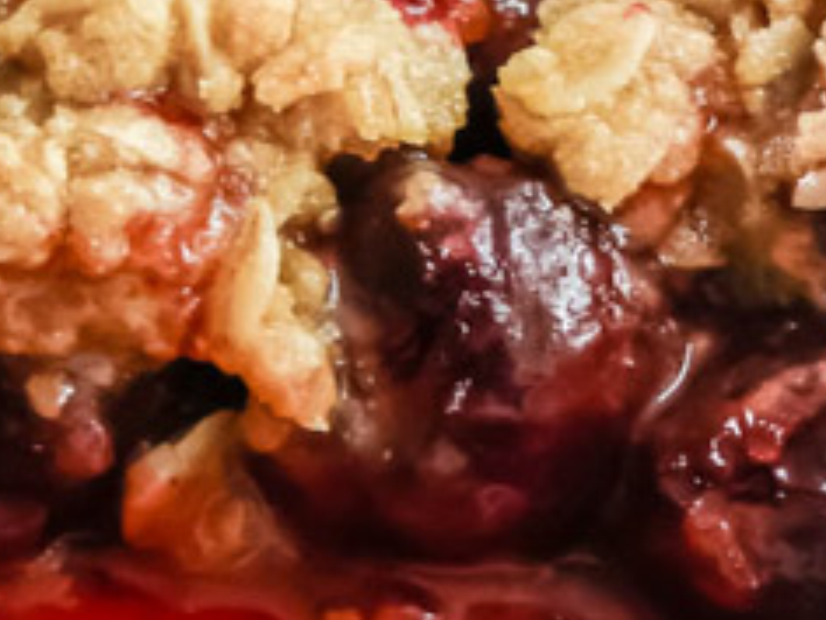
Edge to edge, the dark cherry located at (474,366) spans 2.2 centimetres.
